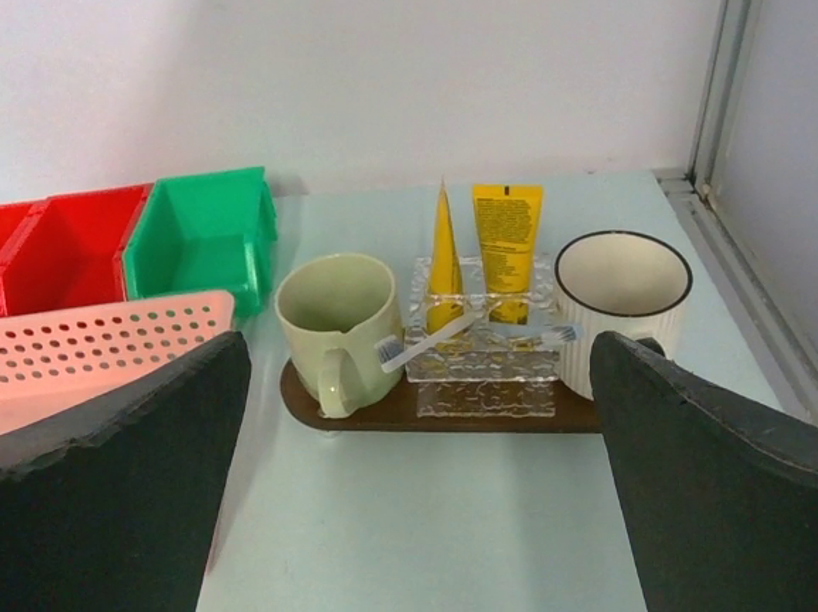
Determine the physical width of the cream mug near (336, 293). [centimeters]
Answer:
Approx. 7.8 cm.
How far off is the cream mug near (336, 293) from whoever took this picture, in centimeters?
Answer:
Approx. 47.5 cm.
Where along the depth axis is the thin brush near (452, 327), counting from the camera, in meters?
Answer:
Approx. 0.407 m.
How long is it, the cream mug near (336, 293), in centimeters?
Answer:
Approx. 11.5 cm.
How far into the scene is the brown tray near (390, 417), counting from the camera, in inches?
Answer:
Approx. 17.9 in.
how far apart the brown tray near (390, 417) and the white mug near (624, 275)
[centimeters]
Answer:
Approx. 20.2 cm.
